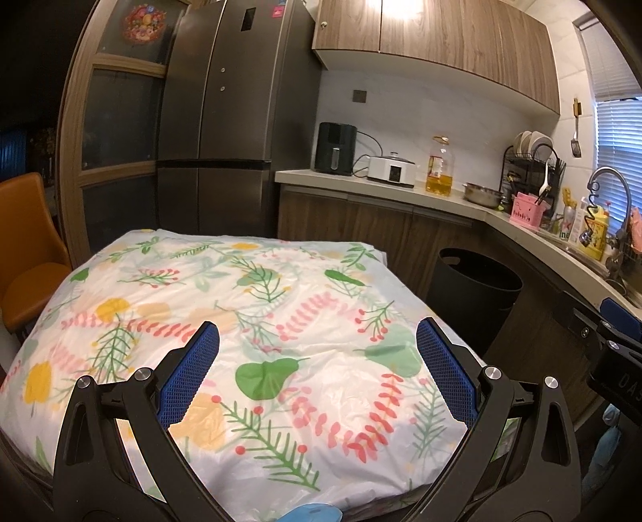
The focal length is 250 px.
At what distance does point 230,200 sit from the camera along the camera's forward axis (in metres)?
1.031

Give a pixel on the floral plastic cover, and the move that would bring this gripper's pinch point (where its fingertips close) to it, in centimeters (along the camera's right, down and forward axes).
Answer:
[225,305], offset (-14.4, 4.2, 22.3)

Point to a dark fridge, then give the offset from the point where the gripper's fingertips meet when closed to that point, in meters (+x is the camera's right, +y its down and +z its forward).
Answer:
[225,121], offset (-0.409, -0.624, 0.768)

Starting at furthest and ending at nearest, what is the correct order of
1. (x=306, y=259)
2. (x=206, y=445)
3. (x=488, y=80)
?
(x=488, y=80) > (x=306, y=259) > (x=206, y=445)

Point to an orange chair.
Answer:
(24, 249)

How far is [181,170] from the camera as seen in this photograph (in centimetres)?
104.2

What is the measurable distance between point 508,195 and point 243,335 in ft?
5.523

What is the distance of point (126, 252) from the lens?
1.479ft

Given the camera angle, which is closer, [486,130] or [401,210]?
[401,210]

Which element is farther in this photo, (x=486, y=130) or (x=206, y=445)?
(x=486, y=130)

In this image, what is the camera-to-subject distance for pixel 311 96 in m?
1.243

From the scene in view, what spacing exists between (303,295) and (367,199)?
0.723 metres

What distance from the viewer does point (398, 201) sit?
3.236 ft

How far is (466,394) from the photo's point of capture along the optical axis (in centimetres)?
6.1

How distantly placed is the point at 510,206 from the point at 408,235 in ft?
2.704

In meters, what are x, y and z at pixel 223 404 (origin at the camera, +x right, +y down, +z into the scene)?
(-0.096, 0.149, 0.200)

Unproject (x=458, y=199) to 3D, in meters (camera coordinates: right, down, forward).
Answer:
(0.732, -0.296, 1.110)

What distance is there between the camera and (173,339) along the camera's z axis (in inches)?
10.03

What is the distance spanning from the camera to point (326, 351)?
0.994ft

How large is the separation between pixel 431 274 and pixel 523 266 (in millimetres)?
505
